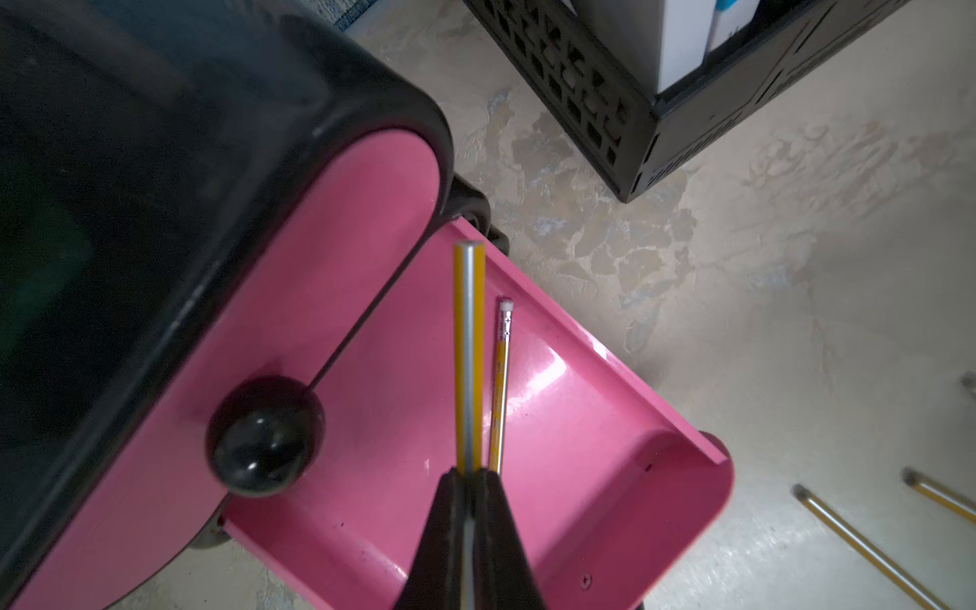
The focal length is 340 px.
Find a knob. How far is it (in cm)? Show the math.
Pixel: (266, 428)
Opposite edges: (222, 403), (305, 467)
Size in pixels = √((305 - 222)² + (467 - 403)²) = 105 px
Physical size ≈ 2.7 cm
Distance = focal length · physical size / size in pixels = 340 · 2.7 / 105 = 8.7 cm
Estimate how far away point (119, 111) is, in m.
0.077
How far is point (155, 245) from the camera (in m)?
0.072
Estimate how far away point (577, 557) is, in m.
0.175
